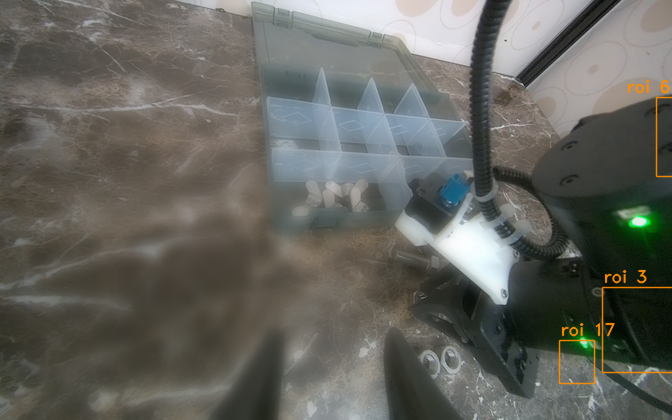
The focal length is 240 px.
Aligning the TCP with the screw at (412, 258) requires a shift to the right.
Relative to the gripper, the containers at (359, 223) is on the right.
